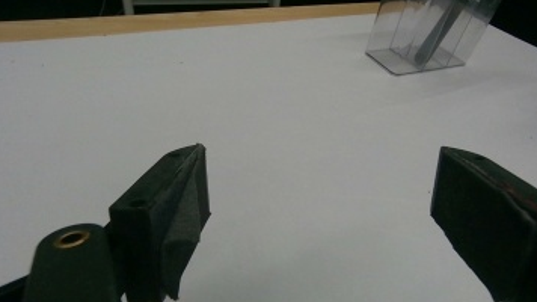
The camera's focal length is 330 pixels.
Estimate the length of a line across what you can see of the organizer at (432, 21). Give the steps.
Actual size ≈ 13.4 cm
Edges: (374, 22), (489, 22)
Size in pixels = 489 − 374 = 115 px
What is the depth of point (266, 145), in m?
0.25
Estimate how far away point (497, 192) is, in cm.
7.4
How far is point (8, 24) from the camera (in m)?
0.36
